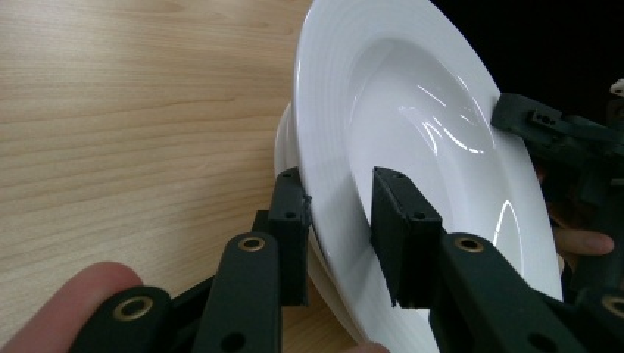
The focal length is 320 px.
### which of the spot at pixel (346, 152) and the spot at pixel (275, 225) does the camera see from farther away
The spot at pixel (346, 152)

### which of the spot at pixel (377, 308) and the spot at pixel (473, 133) does the camera see from farther away
The spot at pixel (473, 133)

### which of the spot at pixel (346, 159) and the spot at pixel (486, 100) does the camera see from farther away
The spot at pixel (486, 100)

### Camera-to-spot at pixel (515, 189) range? No need to be exact.
Approximately 210mm

### Estimate the distance that separates the spot at pixel (377, 308) and the spot at pixel (515, 189). No need to be exact.
Approximately 168mm

### Measure the spot at pixel (346, 159) to the spot at pixel (346, 152), straight line. No need to be exact.
Approximately 3mm

### How far is the spot at pixel (486, 100) from the spot at pixel (473, 133)? No need to be exact.
Approximately 25mm

